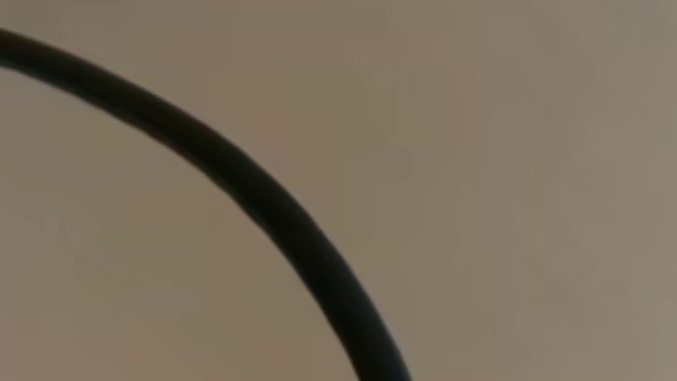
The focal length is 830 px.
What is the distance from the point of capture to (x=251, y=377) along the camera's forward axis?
37.1 centimetres

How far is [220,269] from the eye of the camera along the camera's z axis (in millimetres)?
329

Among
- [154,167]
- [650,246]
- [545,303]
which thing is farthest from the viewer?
[154,167]

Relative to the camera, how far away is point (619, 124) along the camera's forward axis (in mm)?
236

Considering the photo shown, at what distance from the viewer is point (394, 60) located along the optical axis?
243mm

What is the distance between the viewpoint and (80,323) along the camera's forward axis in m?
0.385

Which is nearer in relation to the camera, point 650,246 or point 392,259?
point 650,246

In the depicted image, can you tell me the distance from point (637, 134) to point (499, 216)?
5.1 cm

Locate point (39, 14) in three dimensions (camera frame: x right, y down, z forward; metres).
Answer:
(-0.089, -0.052, 0.272)

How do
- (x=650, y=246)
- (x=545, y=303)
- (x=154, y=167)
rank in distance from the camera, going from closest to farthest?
(x=650, y=246) → (x=545, y=303) → (x=154, y=167)

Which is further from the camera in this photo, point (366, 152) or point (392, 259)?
point (392, 259)

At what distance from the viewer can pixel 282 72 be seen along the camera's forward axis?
0.256 m

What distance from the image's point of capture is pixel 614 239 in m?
0.255

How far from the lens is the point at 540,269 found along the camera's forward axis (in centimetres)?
27.1

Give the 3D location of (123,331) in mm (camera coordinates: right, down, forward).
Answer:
(-93, 63, 377)

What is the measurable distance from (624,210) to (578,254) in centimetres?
2.2

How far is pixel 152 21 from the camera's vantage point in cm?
26.0

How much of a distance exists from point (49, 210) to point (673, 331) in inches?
9.34

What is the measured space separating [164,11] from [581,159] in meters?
0.129

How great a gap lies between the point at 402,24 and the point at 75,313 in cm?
21.9

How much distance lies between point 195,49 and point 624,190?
5.33 inches

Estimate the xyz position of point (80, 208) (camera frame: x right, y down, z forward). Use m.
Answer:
(-0.096, 0.008, 0.330)
